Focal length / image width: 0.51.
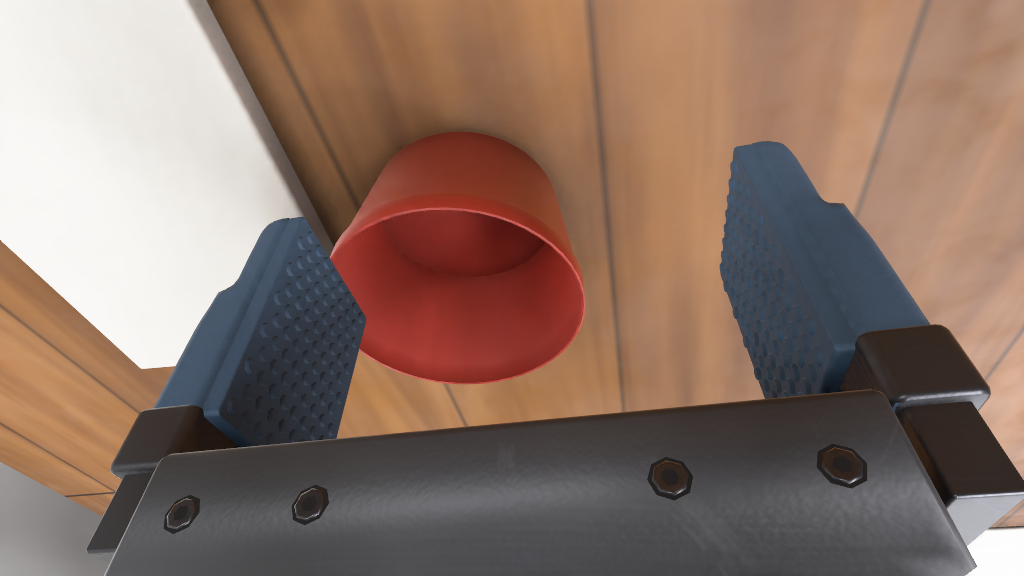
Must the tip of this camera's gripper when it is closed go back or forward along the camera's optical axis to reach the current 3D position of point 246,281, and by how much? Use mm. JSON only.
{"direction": "back", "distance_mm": 20}

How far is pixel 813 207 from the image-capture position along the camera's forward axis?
9.3 centimetres

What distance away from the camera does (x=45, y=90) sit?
174 mm

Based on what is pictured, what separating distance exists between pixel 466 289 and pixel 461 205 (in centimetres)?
9.2

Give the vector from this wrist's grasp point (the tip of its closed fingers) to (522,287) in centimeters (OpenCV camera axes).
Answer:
(0.2, 1.0, 10.2)

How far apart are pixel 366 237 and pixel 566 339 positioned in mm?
87

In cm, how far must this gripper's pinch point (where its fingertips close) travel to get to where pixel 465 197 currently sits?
3.4

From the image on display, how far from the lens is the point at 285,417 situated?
0.107 metres

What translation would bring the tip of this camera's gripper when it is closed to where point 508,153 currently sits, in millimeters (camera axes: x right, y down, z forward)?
(-4, -37, 59)

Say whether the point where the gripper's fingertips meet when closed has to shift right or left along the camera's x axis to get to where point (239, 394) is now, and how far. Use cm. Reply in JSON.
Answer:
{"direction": "left", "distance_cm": 5.0}

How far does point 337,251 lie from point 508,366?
84mm

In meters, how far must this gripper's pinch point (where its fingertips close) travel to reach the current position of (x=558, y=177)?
0.087

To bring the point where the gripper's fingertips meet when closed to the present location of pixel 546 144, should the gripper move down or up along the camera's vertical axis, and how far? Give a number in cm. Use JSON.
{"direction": "up", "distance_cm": 4.3}

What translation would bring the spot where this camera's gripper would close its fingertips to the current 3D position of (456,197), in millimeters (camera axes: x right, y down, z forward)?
(-18, -16, 25)

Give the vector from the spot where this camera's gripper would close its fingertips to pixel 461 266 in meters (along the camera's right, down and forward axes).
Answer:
(-0.025, 0.001, 0.111)

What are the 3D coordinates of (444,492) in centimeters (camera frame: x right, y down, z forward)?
(-0.8, 2.4, 6.4)

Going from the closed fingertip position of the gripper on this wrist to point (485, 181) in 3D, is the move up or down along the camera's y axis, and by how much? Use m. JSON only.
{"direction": "up", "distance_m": 0.023}

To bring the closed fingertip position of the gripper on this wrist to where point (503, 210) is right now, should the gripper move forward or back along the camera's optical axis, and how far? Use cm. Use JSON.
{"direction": "forward", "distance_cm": 2.6}

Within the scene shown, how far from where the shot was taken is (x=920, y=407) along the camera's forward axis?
0.067 meters

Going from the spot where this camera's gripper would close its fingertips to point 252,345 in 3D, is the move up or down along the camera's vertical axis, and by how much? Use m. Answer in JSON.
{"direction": "down", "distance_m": 0.021}
